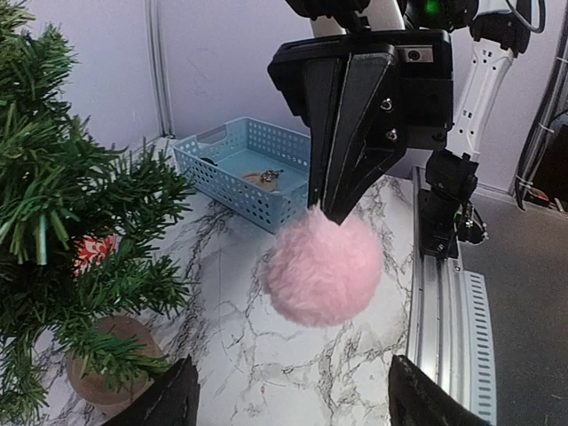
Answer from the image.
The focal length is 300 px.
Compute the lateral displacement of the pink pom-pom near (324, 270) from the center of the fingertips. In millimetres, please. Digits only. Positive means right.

12

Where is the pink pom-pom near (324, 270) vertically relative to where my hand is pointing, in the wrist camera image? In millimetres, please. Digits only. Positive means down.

-23

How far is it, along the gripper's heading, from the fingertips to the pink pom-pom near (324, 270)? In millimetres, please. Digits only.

31

